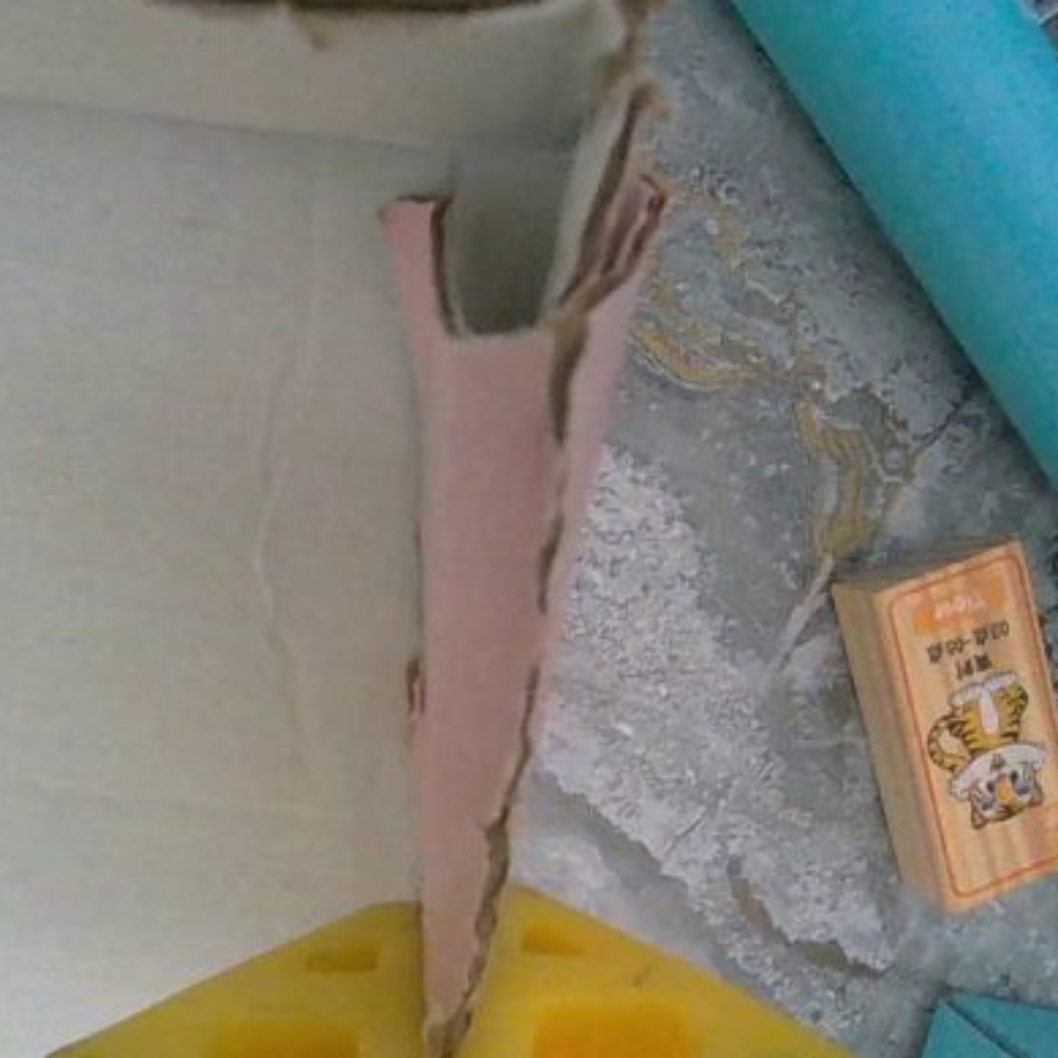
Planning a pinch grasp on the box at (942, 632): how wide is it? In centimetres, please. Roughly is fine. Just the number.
3
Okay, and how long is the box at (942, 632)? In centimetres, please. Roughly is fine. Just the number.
6
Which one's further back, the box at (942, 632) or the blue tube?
box
